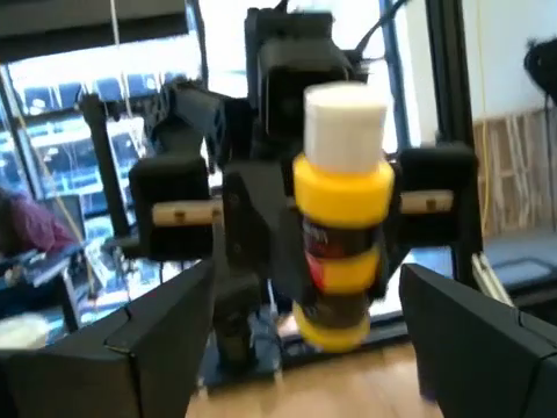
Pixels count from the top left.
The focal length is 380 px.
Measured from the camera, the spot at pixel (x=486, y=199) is 3.18 meters away.
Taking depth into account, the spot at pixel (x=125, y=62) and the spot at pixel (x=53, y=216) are 1.38 meters apart.
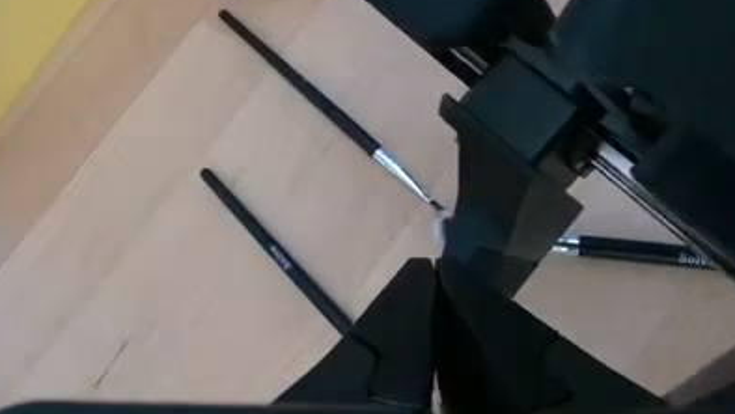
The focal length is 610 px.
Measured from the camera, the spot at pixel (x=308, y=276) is 0.24 meters away.
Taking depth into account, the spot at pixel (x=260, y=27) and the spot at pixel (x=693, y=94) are 0.23 meters apart.
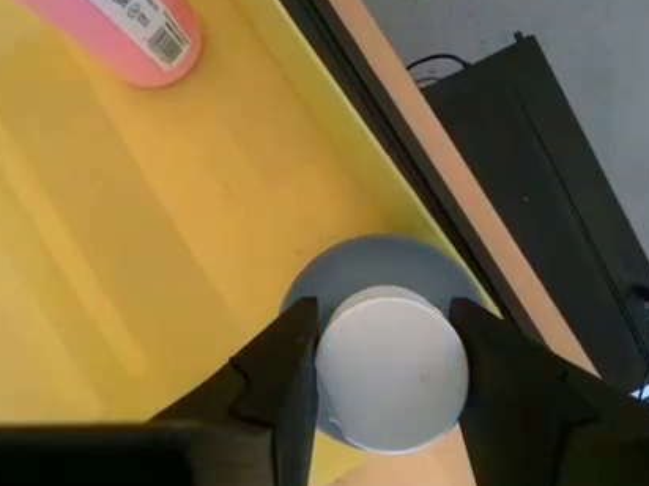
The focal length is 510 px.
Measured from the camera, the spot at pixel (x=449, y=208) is 0.23 meters away.
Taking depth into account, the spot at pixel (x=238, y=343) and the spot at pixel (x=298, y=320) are 0.17 meters apart.
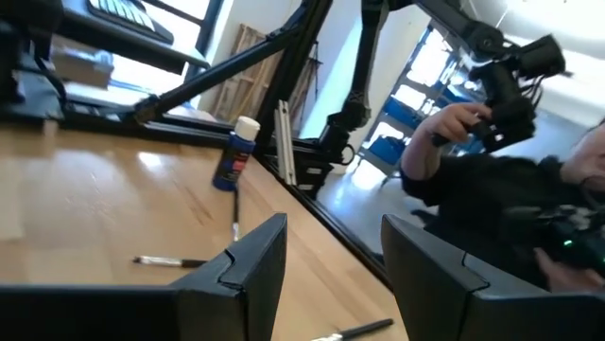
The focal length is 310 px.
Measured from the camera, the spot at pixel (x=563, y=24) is 3.54 meters away.
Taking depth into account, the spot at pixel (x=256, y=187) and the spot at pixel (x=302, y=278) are 0.18 meters apart.
